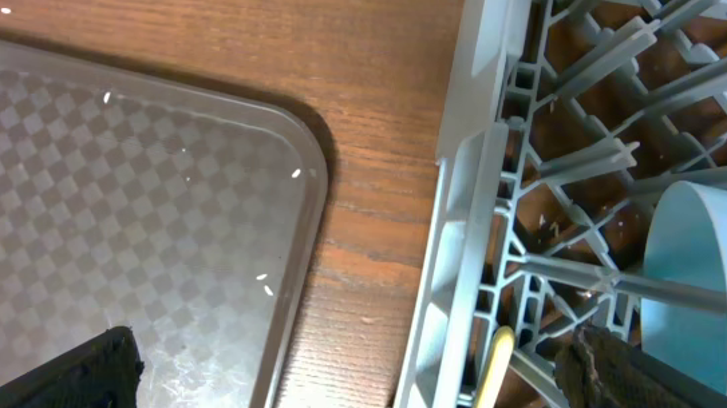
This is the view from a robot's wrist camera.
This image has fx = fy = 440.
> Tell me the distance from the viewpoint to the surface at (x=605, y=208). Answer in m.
0.26 m.
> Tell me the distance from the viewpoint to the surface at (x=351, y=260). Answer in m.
0.27 m.
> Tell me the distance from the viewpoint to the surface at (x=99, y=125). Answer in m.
0.28 m.
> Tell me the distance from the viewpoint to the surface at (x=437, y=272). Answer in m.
0.21 m.
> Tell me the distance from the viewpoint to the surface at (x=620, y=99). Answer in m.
0.27 m.
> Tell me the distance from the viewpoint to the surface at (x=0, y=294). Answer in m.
0.27 m.
